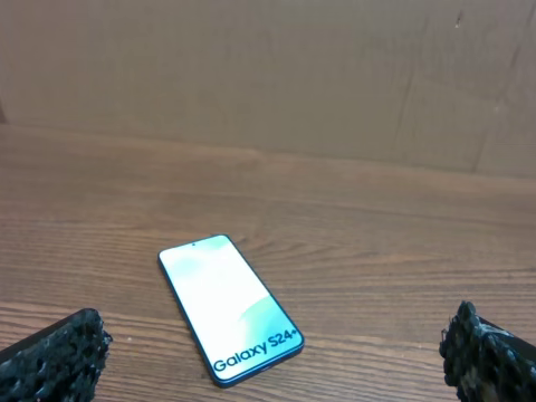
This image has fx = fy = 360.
Operator: What gripper opening do I need for the phone? No need to be exact. Spell it out.
Robot: seven centimetres
Operator: What distance is the phone from the camera at? No need to be exact. Spell it out.
Robot: twenty-eight centimetres
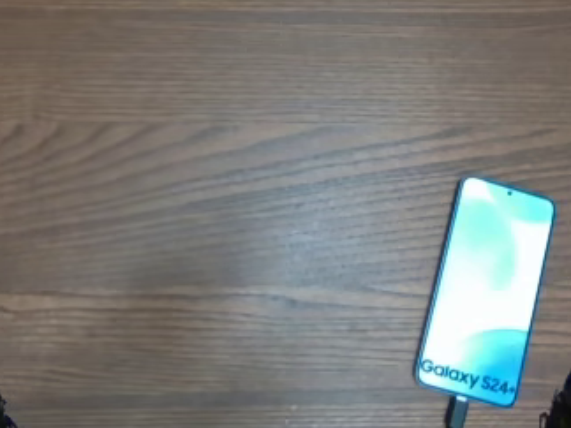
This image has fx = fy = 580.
Operator: What distance is the phone from the camera at? No need to be exact. Spell it out.
Robot: forty-two centimetres
